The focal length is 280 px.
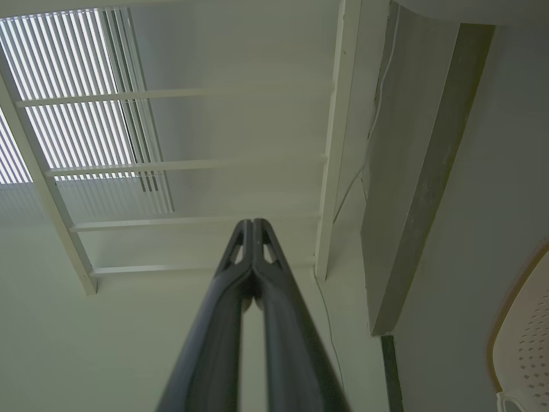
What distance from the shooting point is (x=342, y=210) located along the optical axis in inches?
42.77

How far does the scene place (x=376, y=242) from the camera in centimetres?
95.5

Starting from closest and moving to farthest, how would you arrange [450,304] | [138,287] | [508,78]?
[508,78] < [450,304] < [138,287]

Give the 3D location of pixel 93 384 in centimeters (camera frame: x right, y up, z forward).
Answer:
(-61.3, -61.0, 87.8)

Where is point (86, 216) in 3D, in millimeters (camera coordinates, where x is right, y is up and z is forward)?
(-723, -39, 1006)

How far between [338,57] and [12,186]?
1.254 metres

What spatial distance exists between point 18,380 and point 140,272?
0.563m

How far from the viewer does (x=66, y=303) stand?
94.4 cm

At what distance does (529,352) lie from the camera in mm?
421

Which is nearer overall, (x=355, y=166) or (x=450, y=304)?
(x=450, y=304)

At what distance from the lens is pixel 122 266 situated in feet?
3.193

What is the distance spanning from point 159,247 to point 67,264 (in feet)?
1.212

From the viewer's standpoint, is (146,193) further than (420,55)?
Yes

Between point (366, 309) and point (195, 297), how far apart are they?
61.3cm

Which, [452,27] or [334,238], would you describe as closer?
[452,27]

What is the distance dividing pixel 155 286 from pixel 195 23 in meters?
0.875

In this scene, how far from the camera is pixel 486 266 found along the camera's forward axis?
608 millimetres

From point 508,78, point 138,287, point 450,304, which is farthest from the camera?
point 138,287

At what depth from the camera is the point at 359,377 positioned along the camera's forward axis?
3.196 ft

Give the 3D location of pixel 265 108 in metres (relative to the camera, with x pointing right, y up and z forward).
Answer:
(-0.031, 0.325, 0.932)

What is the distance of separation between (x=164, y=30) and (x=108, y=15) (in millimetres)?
158

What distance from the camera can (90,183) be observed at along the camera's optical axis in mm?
951

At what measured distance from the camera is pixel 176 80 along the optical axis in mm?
842
